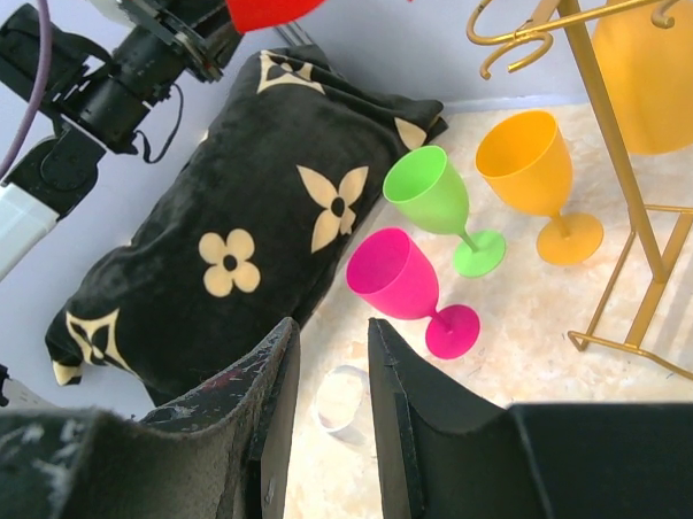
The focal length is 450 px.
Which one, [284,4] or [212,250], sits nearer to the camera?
[284,4]

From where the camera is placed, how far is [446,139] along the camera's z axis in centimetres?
79.5

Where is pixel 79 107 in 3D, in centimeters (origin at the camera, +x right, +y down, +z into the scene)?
(-24.5, -14.0, 41.1)

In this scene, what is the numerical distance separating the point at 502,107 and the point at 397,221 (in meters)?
0.256

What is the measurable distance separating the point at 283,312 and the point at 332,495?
0.289 meters

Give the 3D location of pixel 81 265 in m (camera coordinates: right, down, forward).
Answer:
(-0.459, 0.011, 0.772)

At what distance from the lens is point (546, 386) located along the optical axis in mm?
451

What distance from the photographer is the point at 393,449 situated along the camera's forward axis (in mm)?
86

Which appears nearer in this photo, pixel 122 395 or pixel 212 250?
pixel 212 250

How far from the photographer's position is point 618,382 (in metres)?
0.412

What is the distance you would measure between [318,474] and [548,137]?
477 millimetres

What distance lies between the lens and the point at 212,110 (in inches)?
33.36

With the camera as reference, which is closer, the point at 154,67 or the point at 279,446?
the point at 279,446

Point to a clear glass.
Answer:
[345, 404]

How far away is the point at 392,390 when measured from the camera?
0.087m

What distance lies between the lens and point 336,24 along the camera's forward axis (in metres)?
0.824

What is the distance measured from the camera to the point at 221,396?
8.3 cm

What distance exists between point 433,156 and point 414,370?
1.500ft
